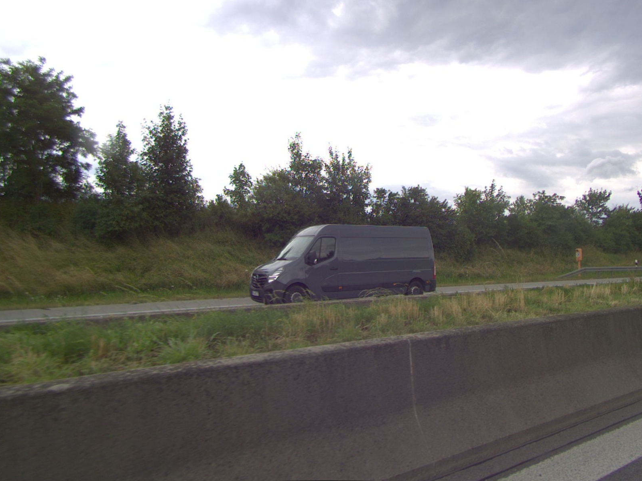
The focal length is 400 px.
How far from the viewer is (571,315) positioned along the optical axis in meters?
3.80

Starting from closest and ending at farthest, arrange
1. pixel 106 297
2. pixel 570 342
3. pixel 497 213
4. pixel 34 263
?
pixel 570 342 → pixel 106 297 → pixel 34 263 → pixel 497 213

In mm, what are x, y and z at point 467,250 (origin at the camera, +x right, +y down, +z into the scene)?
(5319, 363, 14200)

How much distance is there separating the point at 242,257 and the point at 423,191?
53.6 feet

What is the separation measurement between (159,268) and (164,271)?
287 mm

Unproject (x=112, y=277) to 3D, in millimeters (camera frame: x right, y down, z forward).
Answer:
(-8650, 1496, 16621)

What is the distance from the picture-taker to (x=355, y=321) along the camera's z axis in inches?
143

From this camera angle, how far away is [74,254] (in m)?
17.5

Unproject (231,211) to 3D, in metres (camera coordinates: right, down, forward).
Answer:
(-5.23, -1.62, 23.35)

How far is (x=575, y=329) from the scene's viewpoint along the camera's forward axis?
384cm

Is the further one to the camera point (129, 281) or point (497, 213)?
point (497, 213)

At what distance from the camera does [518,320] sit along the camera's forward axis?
3.42 metres

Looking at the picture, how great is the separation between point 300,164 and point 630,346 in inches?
869

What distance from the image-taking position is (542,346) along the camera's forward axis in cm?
351

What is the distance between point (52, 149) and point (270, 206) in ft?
43.5

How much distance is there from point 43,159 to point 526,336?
22.4 m

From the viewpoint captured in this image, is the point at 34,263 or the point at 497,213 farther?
the point at 497,213

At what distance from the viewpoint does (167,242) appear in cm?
2016

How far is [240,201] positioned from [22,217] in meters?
10.6

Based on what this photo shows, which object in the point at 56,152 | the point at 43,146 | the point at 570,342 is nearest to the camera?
the point at 570,342

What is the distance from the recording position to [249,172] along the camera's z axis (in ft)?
79.1

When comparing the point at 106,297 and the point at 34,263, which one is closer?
the point at 106,297

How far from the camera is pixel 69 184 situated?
23.1 metres
